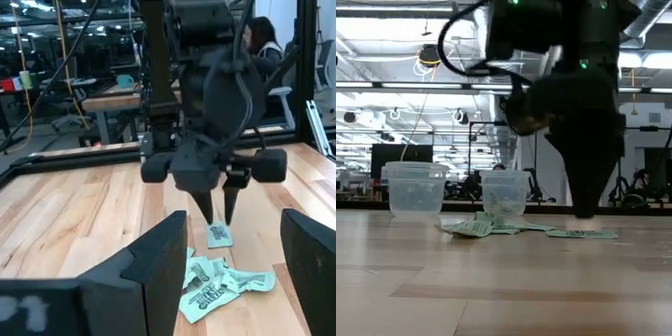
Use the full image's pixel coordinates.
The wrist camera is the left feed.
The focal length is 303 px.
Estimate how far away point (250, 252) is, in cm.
38.4
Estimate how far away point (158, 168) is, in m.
0.398
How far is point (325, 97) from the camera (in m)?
4.617
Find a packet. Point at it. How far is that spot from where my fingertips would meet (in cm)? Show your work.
Where the fingertips would meet: at (237, 224), depth: about 11.0 cm
Packet: at (220, 236), depth: about 42.5 cm
Ahead = object depth - fingertip depth = 42.5 - 11.0 = 31.5 cm
Right of the fingertips: about 0.6 cm
Down from the fingertips: about 7.2 cm
Total distance = sqrt(ahead^2 + right^2 + down^2) = sqrt(31.5^2 + 0.6^2 + 7.2^2) = 32.3 cm
